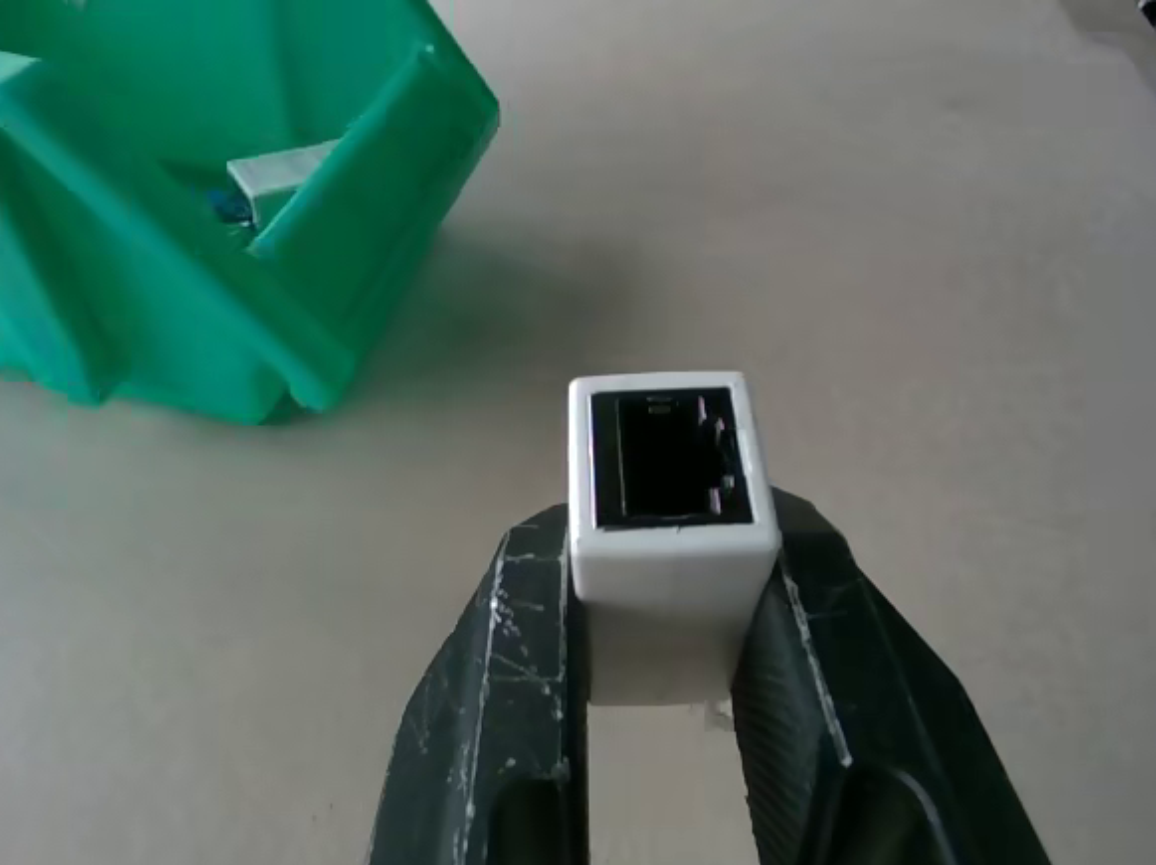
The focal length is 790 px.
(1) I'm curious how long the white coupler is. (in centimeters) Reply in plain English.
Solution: The real-world length of the white coupler comes to approximately 3.5 cm.
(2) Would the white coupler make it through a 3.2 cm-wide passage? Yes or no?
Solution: Yes.
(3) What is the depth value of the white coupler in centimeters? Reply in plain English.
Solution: The depth of the white coupler is 8.4 cm.
